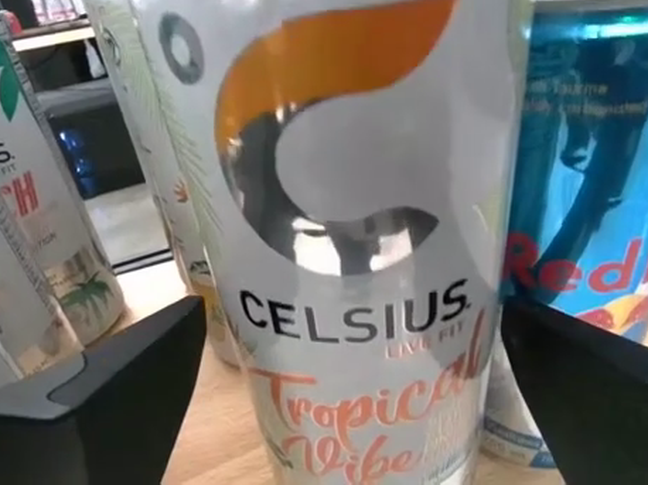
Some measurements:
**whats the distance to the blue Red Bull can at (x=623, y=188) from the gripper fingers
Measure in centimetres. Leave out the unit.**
6.1

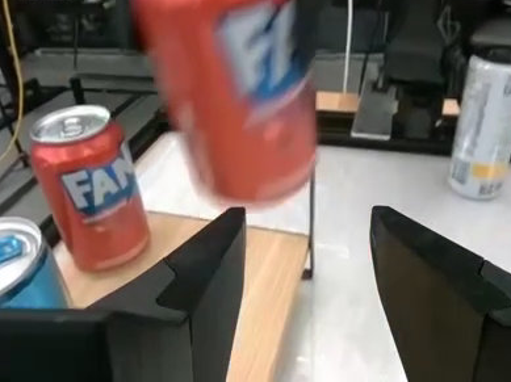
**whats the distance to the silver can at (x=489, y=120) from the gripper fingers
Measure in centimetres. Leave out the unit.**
35.8

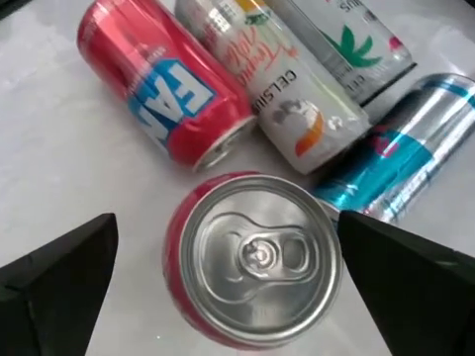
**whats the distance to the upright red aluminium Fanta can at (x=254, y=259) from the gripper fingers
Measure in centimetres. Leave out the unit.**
1.3

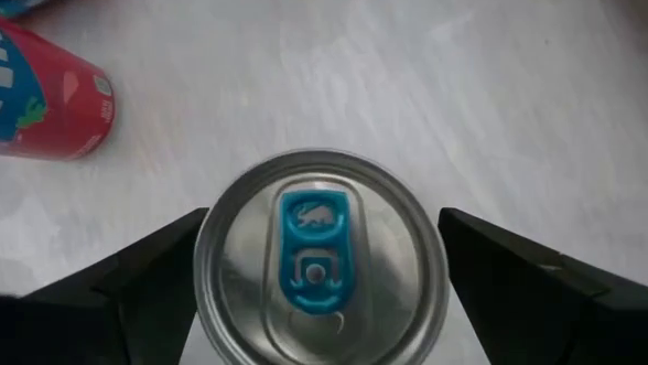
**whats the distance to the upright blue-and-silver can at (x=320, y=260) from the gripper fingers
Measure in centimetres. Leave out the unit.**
3.4

